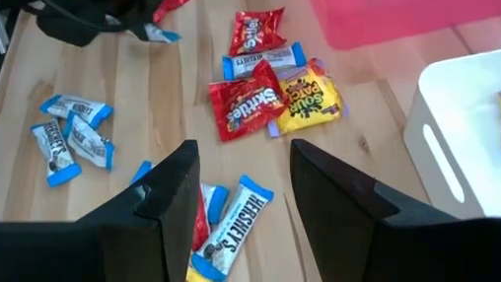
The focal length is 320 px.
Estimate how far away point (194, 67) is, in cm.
39.3
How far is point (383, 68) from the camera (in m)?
0.339
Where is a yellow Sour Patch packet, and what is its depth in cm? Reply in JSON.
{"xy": [317, 105], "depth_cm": 31.6}
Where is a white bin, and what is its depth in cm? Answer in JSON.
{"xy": [451, 98], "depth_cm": 27.9}
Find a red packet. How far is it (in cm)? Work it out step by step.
Position in the image: (249, 100)
Endpoints: (215, 115), (279, 85)
Size in pixels = sqrt((279 - 215)^2 + (115 - 85)^2) = 71 px
True size: about 7.5 cm
Depth = focal length * true size / size in pixels = 320 * 7.5 / 71 = 33.8 cm
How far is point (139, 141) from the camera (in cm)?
35.5
